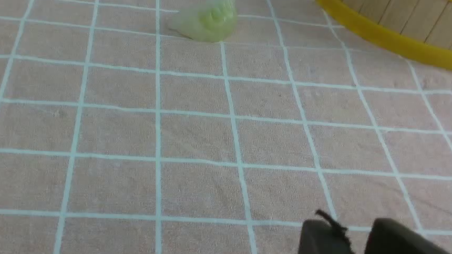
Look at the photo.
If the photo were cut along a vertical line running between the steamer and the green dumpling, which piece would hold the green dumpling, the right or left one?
Left.

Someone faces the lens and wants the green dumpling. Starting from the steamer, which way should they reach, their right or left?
Right.

